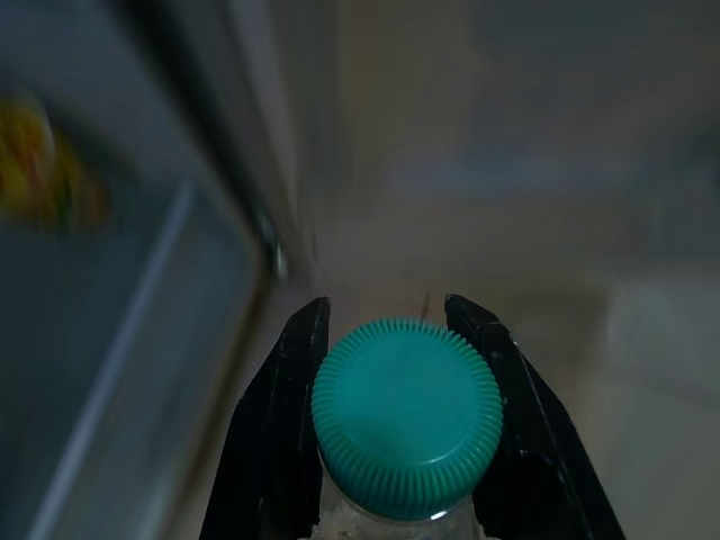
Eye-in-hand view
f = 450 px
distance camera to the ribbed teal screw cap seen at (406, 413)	6.7 cm
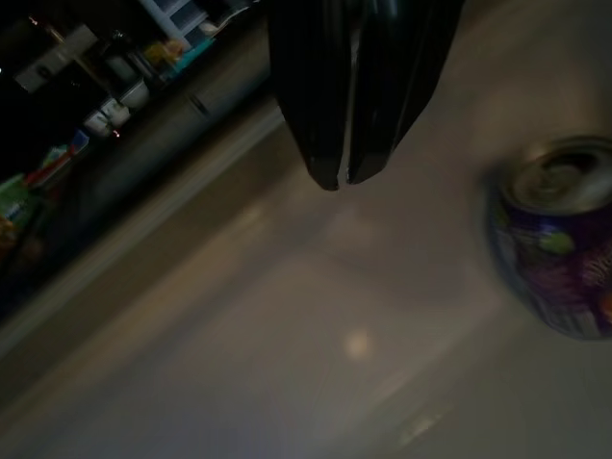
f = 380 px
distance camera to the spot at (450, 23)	6.6 cm
